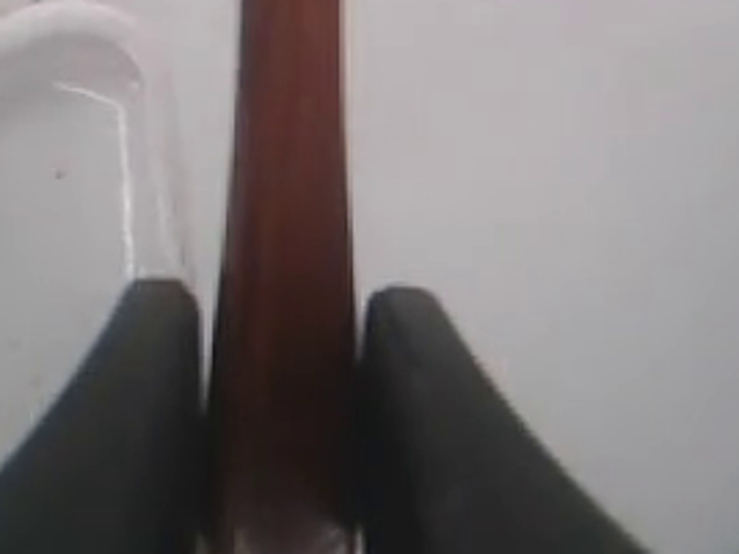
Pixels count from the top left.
> Estimate how far the spot at column 53, row 461 lies from the spot at column 39, row 161 in the physical scene. Use a full sentence.
The spot at column 39, row 161 and the spot at column 53, row 461 sit about 201 mm from each other.
> Estimate how far the spot at column 525, row 447 lies from the spot at column 577, row 221 in the physical scene. Use a full sentence.
The spot at column 577, row 221 and the spot at column 525, row 447 sit about 379 mm from each other.
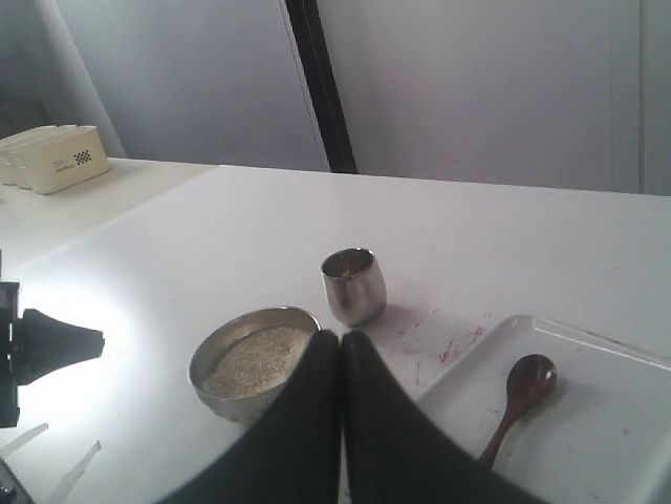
> Estimate how far the white desk at column 503, row 231 lies from the white tray at column 619, row 420 in the physical scene. Use a full sentence.
The white tray at column 619, row 420 and the white desk at column 503, row 231 sit about 363 mm from each other.
> Estimate how far the spot at column 516, row 129 lies from the spot at column 121, row 36 in the physical scene. Use a full sentence.
The spot at column 121, row 36 and the spot at column 516, row 129 sit about 1626 mm from each other.
